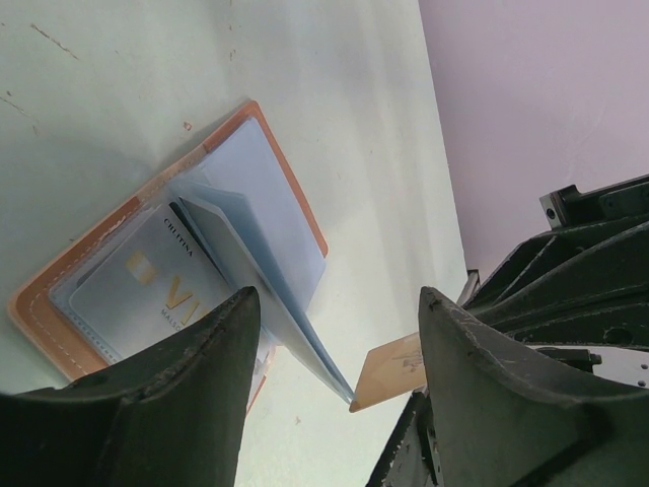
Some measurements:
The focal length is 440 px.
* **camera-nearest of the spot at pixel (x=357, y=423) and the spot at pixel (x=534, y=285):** The spot at pixel (x=534, y=285).
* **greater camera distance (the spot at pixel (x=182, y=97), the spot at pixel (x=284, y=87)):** The spot at pixel (x=284, y=87).
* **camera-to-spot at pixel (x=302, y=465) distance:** 9 inches.
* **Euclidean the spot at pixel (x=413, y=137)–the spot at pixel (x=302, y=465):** 15 inches.
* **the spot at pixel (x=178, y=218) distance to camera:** 7 inches.
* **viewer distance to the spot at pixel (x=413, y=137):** 20 inches.
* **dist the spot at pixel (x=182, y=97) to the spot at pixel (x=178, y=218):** 2 inches.
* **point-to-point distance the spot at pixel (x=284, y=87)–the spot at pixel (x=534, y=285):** 7 inches.
